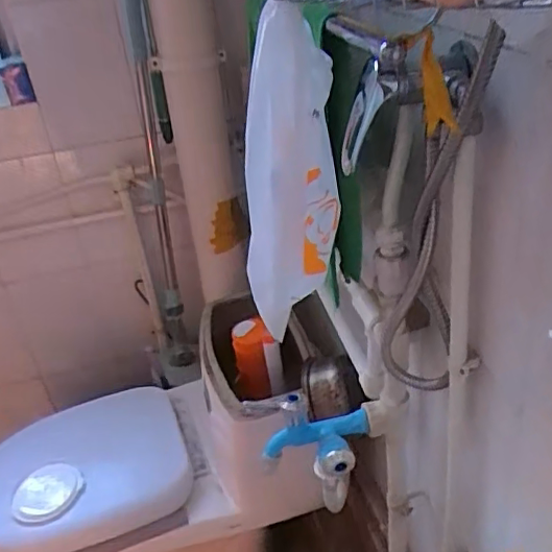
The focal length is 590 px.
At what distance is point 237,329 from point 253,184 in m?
0.627

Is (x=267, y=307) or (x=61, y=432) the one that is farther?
(x=61, y=432)

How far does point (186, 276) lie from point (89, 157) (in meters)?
0.382

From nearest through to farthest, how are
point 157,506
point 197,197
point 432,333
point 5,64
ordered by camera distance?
point 432,333
point 157,506
point 5,64
point 197,197

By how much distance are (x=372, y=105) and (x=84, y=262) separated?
1.083 m

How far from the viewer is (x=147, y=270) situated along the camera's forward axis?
143.9 centimetres

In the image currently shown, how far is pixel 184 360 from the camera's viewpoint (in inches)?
60.05

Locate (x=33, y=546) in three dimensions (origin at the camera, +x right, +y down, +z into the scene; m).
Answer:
(-0.405, 0.452, 1.015)

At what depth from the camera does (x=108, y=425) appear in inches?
48.87

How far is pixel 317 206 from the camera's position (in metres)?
0.523

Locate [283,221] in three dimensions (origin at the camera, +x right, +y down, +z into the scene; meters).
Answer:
(0.006, -0.048, 0.514)

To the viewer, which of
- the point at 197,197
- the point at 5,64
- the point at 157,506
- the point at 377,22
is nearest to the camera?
the point at 377,22

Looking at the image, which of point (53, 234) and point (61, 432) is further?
point (53, 234)

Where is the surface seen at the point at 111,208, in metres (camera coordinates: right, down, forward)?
(-0.378, -0.156, 1.351)

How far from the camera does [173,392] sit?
1.316 m

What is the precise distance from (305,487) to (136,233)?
699mm

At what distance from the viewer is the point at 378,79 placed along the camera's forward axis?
475 millimetres

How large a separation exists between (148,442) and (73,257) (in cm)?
48.3

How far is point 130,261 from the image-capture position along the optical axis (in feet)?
4.649

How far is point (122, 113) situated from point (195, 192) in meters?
0.310

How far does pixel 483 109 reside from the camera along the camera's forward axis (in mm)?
440

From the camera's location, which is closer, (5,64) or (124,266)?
(5,64)

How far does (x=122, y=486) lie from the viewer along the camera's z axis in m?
1.104
